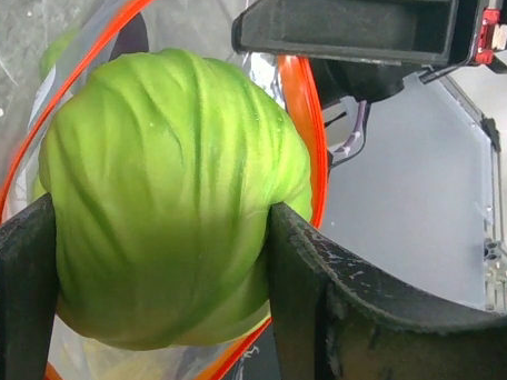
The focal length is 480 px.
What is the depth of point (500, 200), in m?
0.876
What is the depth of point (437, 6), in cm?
18.1
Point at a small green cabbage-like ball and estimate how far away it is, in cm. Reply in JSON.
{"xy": [174, 156], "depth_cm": 12.4}
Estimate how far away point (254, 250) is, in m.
0.129
